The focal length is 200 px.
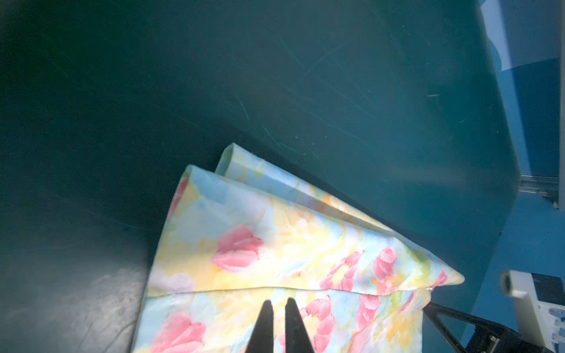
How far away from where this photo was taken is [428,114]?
214mm

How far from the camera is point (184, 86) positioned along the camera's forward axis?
96mm

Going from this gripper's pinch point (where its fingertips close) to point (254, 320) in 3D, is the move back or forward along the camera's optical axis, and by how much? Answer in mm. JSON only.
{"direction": "forward", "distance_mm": 31}

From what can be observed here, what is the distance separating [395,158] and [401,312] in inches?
6.66

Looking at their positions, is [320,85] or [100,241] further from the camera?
[320,85]

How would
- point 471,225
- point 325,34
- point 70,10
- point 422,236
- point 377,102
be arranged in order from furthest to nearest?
point 471,225 > point 422,236 > point 377,102 > point 325,34 > point 70,10

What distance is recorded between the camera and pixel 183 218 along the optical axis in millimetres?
90

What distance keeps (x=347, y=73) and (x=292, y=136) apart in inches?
2.52

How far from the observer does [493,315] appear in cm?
47.3

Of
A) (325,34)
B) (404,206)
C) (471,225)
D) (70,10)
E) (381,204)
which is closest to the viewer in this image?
(70,10)

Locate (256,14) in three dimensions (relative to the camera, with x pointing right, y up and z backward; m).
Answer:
(-0.012, 0.085, -0.106)

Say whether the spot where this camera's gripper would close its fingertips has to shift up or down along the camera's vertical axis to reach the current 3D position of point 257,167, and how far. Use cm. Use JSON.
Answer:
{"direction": "up", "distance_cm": 5.8}

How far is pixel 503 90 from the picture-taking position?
311 millimetres

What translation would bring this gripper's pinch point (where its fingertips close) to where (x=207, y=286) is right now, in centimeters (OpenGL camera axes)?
(-3.8, -0.1, -1.0)

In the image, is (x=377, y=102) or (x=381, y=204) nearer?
(x=377, y=102)

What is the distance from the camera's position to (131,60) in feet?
0.276

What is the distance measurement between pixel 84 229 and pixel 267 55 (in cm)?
12.1

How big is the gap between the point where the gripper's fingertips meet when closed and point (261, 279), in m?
0.026

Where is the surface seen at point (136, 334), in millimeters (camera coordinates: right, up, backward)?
(-72, -71, -99)

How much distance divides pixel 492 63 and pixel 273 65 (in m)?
0.349

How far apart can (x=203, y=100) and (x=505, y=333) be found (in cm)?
38.4

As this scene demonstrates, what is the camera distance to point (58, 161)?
7.9 centimetres

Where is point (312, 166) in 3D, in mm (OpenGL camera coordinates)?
(24, 11, -145)

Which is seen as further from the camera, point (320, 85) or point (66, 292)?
point (320, 85)

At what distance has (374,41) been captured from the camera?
0.154m

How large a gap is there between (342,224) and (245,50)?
4.80 inches

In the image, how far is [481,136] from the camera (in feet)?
1.001
